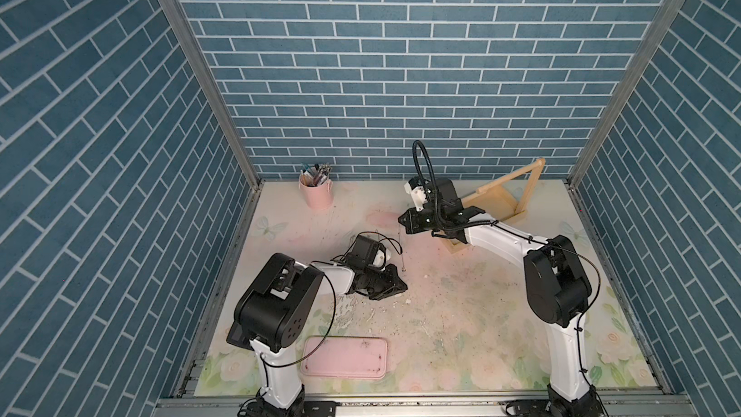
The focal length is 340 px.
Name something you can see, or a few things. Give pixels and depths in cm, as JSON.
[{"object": "pens in cup", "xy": [318, 174], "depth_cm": 102.0}]
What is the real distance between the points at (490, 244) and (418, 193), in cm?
28.3
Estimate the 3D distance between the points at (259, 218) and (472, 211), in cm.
74.1
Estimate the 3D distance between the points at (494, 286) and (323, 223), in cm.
57.7
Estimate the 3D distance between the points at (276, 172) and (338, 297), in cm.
56.3
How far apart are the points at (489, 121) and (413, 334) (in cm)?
68.8
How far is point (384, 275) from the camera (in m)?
0.876
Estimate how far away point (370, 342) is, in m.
0.838
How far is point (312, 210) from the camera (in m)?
1.140
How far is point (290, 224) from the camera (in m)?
1.106
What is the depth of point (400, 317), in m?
0.908
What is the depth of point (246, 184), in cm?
123.3
